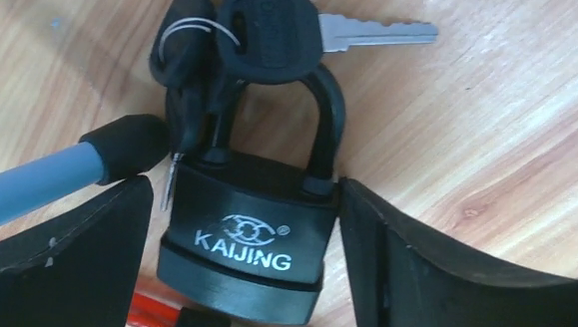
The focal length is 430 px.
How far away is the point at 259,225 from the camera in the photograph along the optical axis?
0.131m

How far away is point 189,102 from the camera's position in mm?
120

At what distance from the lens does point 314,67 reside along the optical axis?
0.110 meters

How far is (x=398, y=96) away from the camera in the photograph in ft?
0.448

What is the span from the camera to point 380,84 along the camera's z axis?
0.443 ft

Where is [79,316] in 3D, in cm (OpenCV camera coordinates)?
(-4.4, 3.2, 8.9)

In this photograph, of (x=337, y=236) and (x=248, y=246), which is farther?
(x=337, y=236)

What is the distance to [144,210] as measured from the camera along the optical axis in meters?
0.135

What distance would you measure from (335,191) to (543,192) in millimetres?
70

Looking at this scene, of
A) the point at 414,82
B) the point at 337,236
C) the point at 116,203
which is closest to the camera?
the point at 116,203

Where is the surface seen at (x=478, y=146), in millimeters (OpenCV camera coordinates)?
(61, -6, 142)

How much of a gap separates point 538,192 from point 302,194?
80mm

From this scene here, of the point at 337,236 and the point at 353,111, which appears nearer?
the point at 353,111

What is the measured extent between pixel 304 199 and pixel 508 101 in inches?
2.73

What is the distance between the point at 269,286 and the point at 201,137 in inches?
2.05

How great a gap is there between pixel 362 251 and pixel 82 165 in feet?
0.268

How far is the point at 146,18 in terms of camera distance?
131 millimetres

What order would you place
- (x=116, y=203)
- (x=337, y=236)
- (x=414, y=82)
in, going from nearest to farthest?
1. (x=116, y=203)
2. (x=414, y=82)
3. (x=337, y=236)

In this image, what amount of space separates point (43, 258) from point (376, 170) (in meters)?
0.106

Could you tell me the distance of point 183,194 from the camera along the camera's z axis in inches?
5.26

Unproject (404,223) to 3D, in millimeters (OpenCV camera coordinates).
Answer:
(26, 14, 101)

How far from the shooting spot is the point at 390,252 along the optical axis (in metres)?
0.089
